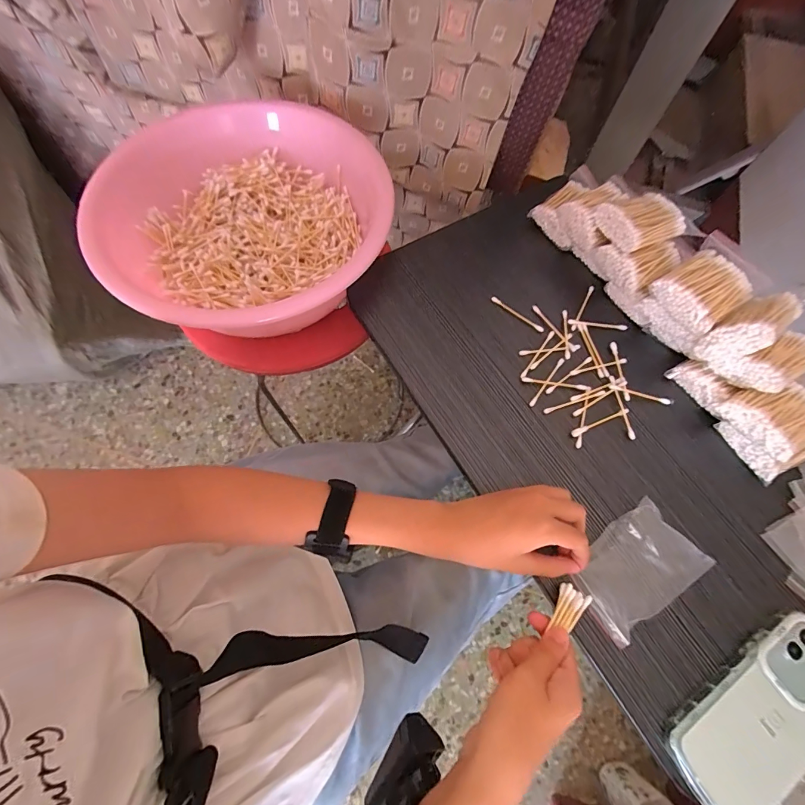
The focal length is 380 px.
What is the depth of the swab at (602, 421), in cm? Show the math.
Edge pixels: (571, 433), (628, 413)
Real span ≈ 6.2 cm
Span in the image = √((628 - 571)² + (433 - 413)²) = 60 px
Distance from the camera = focal length · real span / span in the image = 380 · 6.2 / 60 = 39.3 cm
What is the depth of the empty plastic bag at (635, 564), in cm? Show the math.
Edge pixels: (591, 614), (680, 532)
Real span ≈ 10.6 cm
Span in the image = √((680 - 591)² + (614 - 532)²) = 121 px
Distance from the camera = focal length · real span / span in the image = 380 · 10.6 / 121 = 33.3 cm
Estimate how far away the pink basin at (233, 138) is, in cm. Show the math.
Edge pixels: (75, 219), (393, 219)
Real span ≈ 39.8 cm
Span in the image = 393 - 75 = 318 px
Distance from the camera = focal length · real span / span in the image = 380 · 39.8 / 318 = 47.6 cm
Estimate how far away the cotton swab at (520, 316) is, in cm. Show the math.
Edge pixels: (491, 298), (544, 331)
Real span ≈ 7.3 cm
Span in the image = √((544 - 491)² + (331 - 298)²) = 62 px
Distance from the camera = focal length · real span / span in the image = 380 · 7.3 / 62 = 44.7 cm
